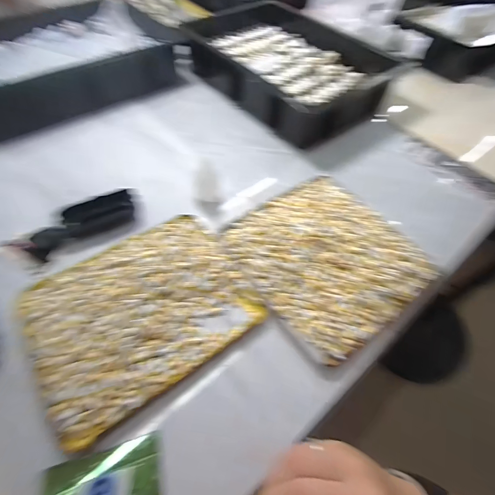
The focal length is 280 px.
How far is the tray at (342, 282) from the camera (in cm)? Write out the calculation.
Edges: (267, 200), (386, 326)
Real size ≈ 24.0 cm
Size in pixels = √((386 - 267)² + (326 - 200)²) = 173 px
Distance = focal length × real size / size in pixels = 280 × 24.0 / 173 = 38.8 cm
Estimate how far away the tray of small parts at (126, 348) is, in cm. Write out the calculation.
Edges: (37, 386), (225, 251)
Real size ≈ 27.9 cm
Size in pixels = √((225 - 37)² + (386 - 251)²) = 231 px
Distance = focal length × real size / size in pixels = 280 × 27.9 / 231 = 33.8 cm
